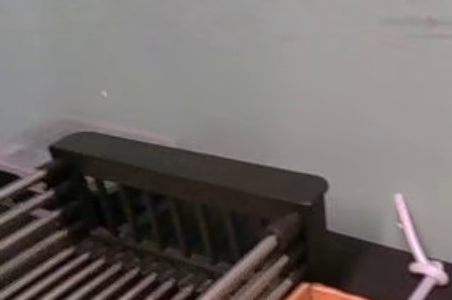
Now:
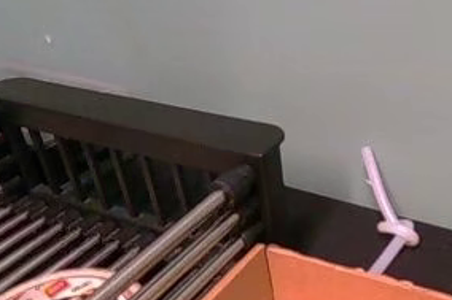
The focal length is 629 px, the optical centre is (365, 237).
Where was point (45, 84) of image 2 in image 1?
[109, 138]
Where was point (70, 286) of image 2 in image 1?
out of view
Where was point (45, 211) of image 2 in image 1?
[105, 252]
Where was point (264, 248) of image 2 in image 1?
[309, 287]
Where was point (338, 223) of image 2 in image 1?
[372, 263]
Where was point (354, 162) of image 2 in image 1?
[386, 207]
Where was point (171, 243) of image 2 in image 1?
[229, 284]
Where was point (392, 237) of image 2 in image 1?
[423, 276]
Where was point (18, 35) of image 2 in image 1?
[77, 90]
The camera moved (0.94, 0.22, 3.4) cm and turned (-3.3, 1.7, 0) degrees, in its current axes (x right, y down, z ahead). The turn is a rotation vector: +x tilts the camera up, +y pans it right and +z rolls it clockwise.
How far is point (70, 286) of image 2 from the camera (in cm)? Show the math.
In image 1: out of view, so can't triangulate
Estimated depth ≈ 33.0 cm
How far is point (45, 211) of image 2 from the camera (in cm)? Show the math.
In image 1: (105, 252)
Lens distortion: small
With the camera's turn undone = (105, 252) rotated by (3.3, -1.7, 0) degrees = (83, 216)
Parallax in x = 83 − 45 = 38 px
Pixels from centre = 83 − 365 = -282 px
Depth = (focal length × move right − pixels from centre × move ahead) ÷ parallax = (629 × 0.94 − (-282) × 3.4) ÷ 38 = (591.26 − (-958.8)) ÷ 38 = 1550.06 ÷ 38 = 40.8 cm
